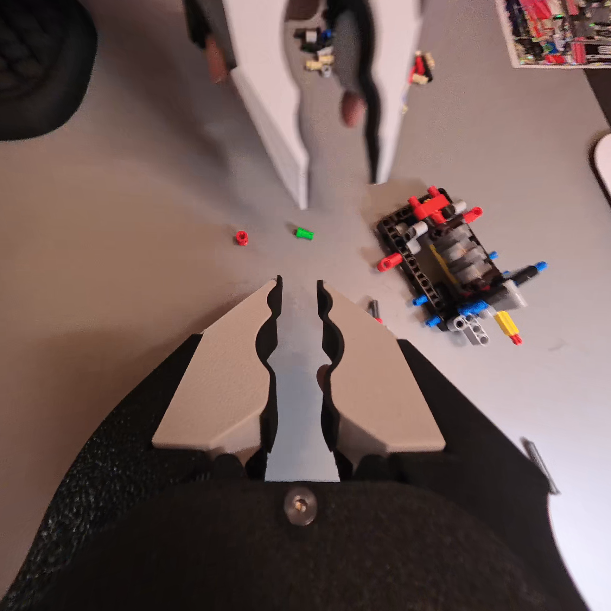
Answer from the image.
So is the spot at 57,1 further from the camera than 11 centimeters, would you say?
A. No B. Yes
B
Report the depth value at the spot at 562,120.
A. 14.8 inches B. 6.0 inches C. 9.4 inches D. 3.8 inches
C
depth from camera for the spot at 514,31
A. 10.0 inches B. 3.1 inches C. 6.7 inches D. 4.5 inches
A
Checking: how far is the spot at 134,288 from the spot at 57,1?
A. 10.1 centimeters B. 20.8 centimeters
B
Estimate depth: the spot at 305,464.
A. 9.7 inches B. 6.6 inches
B
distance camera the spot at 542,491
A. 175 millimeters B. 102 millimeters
A
